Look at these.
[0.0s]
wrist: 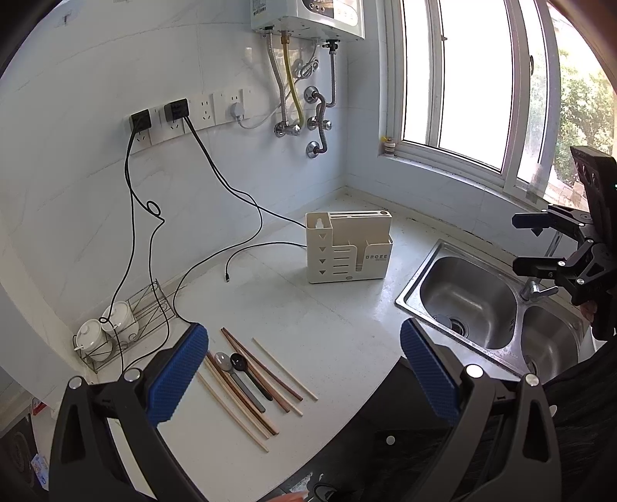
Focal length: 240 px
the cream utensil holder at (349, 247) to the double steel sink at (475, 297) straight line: 541 mm
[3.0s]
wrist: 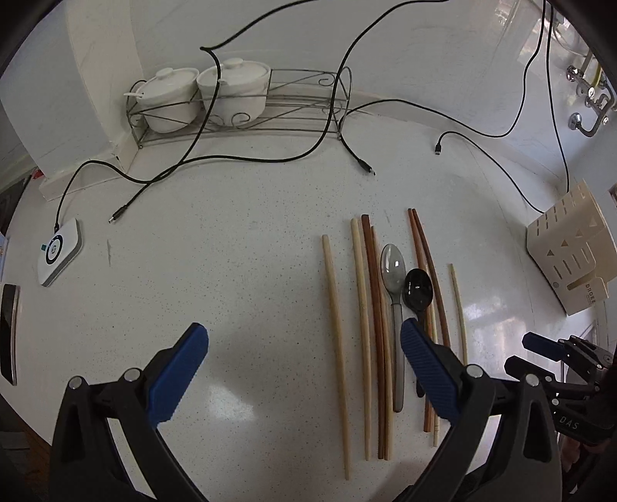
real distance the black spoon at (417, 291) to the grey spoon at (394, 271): 31 mm
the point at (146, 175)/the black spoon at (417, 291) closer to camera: the black spoon at (417, 291)
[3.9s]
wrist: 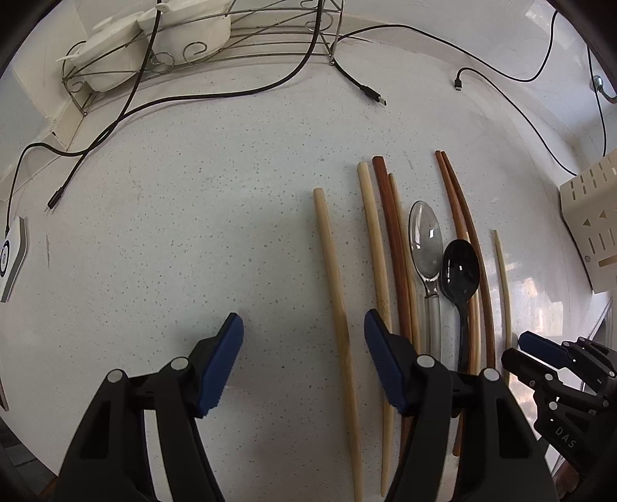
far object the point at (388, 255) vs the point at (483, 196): the point at (483, 196)
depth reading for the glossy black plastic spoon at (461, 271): 131 mm
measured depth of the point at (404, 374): 69 mm
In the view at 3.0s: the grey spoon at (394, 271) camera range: 220 mm
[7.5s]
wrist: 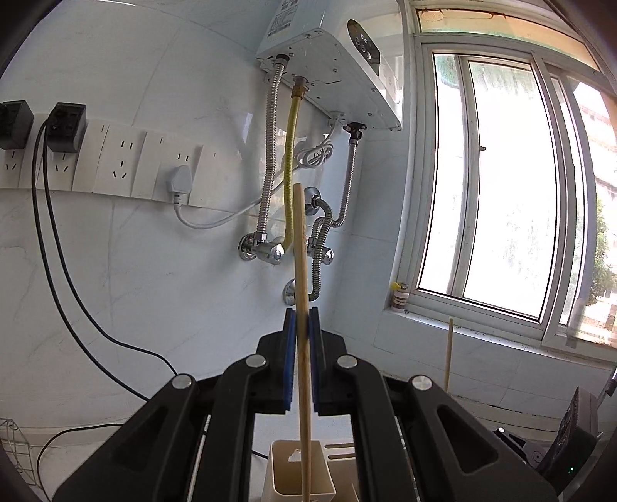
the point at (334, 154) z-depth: 545 mm
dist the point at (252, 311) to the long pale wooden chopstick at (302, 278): 349 mm
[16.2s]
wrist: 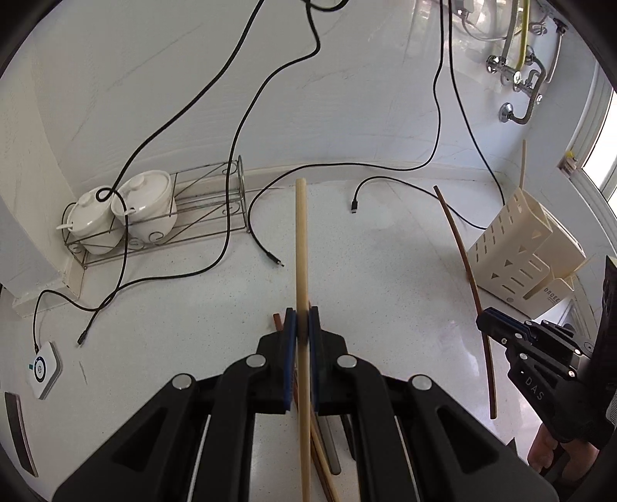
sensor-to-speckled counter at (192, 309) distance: 271 mm
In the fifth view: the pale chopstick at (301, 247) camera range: 134 mm
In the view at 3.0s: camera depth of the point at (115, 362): 161 mm
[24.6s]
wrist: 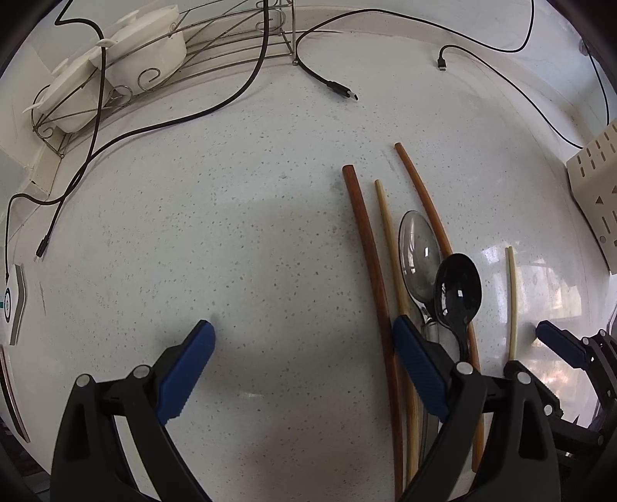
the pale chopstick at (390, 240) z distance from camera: 126 mm
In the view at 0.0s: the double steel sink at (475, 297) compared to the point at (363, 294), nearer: the point at (363, 294)
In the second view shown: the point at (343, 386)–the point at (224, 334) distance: 113 mm
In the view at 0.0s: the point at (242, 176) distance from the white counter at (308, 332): 467 mm
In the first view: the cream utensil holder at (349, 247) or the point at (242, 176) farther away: the point at (242, 176)
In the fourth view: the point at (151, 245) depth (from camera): 276 mm
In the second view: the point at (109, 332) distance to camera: 171 mm
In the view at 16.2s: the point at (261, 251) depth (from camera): 332 mm
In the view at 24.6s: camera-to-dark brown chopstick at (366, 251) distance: 125 mm
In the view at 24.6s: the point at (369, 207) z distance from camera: 133 mm
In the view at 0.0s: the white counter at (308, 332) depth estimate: 507 mm
